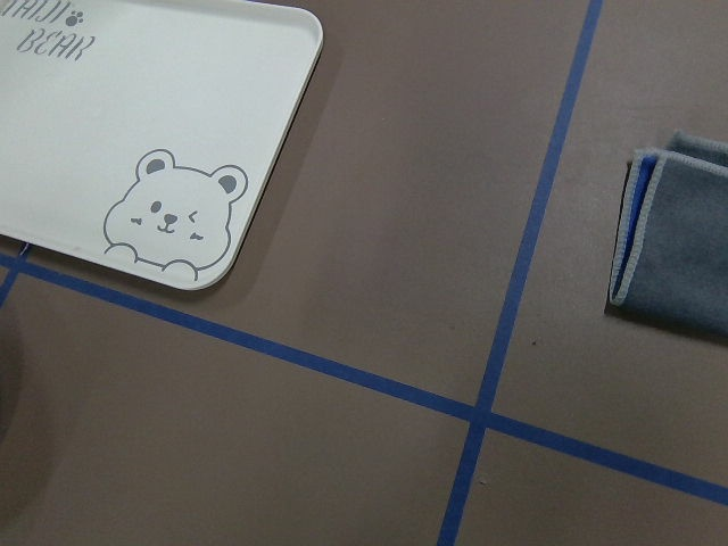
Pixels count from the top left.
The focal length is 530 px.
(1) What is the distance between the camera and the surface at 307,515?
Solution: It's about 33.9cm away.
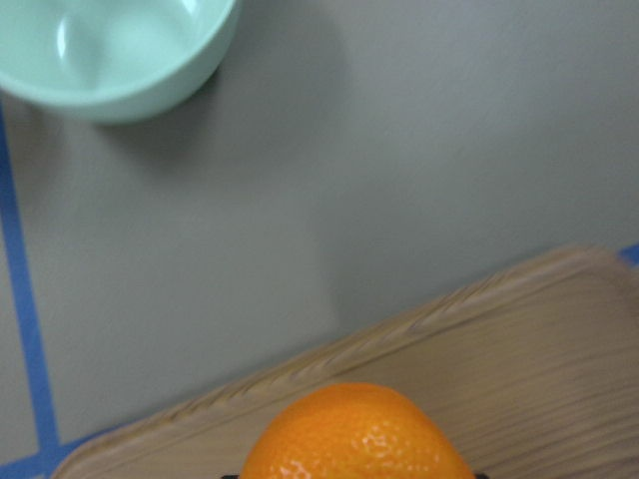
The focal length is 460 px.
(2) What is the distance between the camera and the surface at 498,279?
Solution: It's about 22.9cm away.
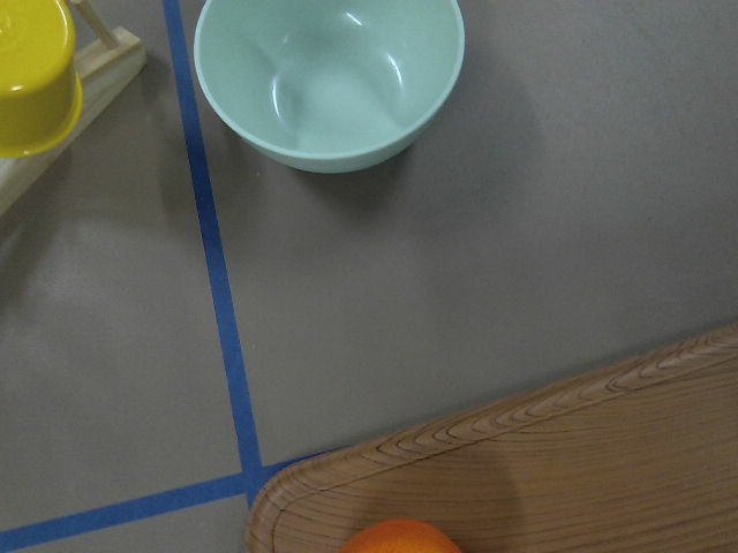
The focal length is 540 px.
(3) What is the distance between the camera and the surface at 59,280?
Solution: It's about 29.7cm away.
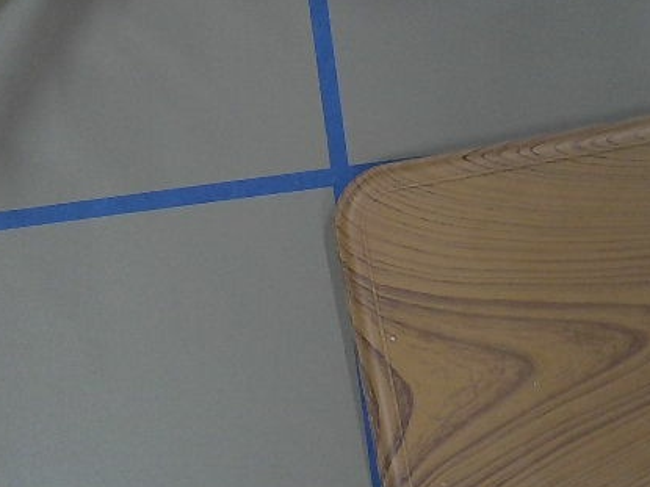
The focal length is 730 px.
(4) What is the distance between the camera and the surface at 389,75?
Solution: It's about 39.5cm away.
